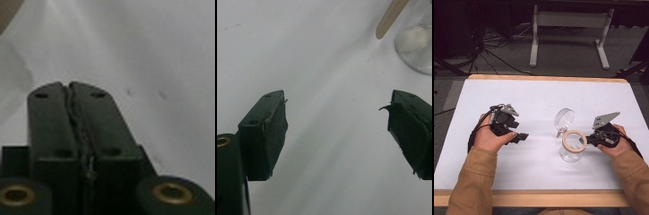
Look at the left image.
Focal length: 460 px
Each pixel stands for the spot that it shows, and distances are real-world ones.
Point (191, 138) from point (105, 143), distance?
6.9 cm
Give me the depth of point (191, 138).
14.5 cm
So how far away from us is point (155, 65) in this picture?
15.2 cm
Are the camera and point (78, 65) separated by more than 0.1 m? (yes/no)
yes
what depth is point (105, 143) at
8.1 cm
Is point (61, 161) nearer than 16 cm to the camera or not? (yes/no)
yes
